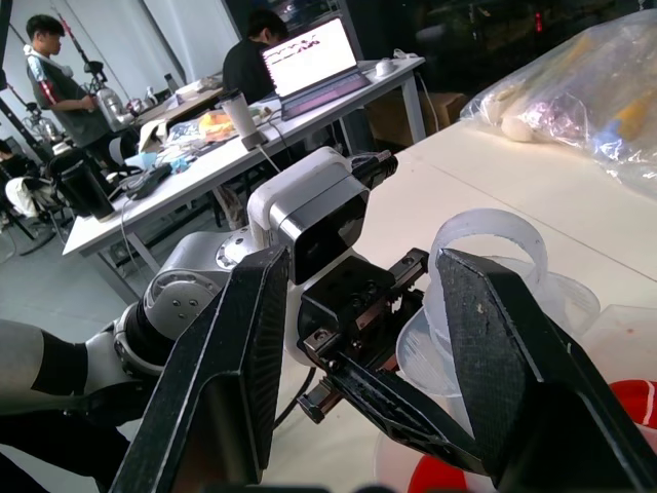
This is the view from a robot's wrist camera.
Query: Estimate depth: the spot at pixel <451, 134>.
(A) 34 cm (B) 71 cm (C) 16 cm (D) 148 cm
Result: B
Query: From where this photo was taken, how far away is the spot at pixel <175, 160>?
(A) 577 cm (B) 70 cm (C) 141 cm (D) 286 cm
Result: C
Query: Which object, the spot at pixel <290, 86> or the spot at pixel <228, 289>, has more distance to the camera?
(A) the spot at pixel <290, 86> (B) the spot at pixel <228, 289>
Result: A
Query: Compared with the spot at pixel <559, 241>, is the spot at pixel <241, 334> farther from the camera?
(A) Yes (B) No
Result: B
Query: How far apart are the spot at pixel <290, 86> and the spot at pixel <228, 289> in real space, point to point?
(A) 78 cm (B) 341 cm (C) 164 cm (D) 38 cm
Result: C
Query: Quick one: depth of the spot at pixel <594, 387>?
(A) 6 cm (B) 25 cm (C) 12 cm
Result: A
Query: How far apart, point to point, are the spot at pixel <175, 160> and the spot at pixel <241, 334>?
(A) 73 cm (B) 147 cm
Result: B
Query: need distance the spot at pixel <594, 387> to the spot at pixel <559, 241>
(A) 4 cm (B) 9 cm (C) 19 cm (D) 41 cm
Result: D
